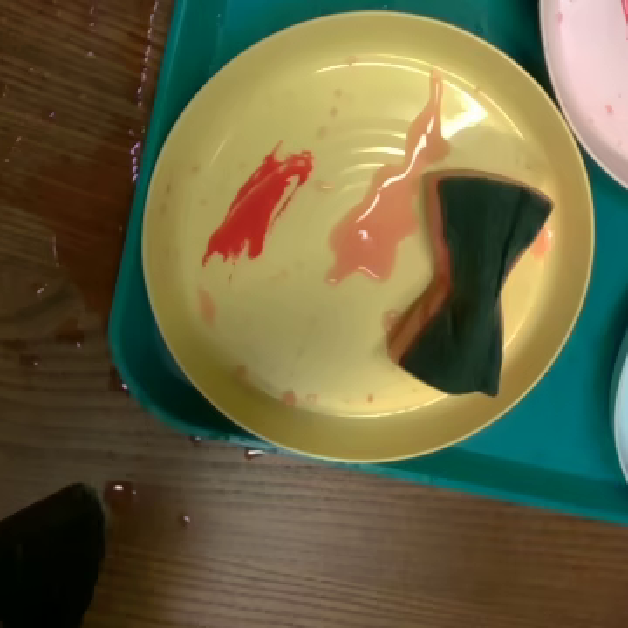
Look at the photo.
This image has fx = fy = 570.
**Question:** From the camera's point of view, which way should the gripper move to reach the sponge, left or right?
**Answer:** right

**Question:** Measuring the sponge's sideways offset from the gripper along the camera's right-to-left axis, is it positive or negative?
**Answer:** negative

